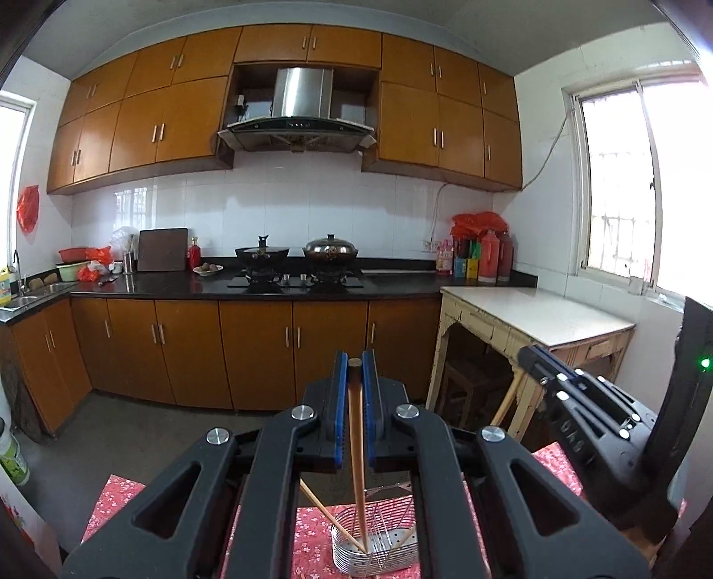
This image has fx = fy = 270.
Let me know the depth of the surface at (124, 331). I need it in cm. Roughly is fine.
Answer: approx. 113 centimeters
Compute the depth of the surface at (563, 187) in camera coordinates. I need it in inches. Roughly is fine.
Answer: approx. 50 inches
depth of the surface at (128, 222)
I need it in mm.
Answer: approx. 1489 millimeters
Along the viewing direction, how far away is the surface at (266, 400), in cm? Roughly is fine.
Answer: approx. 141 centimeters
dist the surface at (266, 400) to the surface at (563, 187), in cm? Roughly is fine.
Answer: approx. 222 centimeters
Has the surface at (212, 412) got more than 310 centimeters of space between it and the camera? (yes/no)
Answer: no
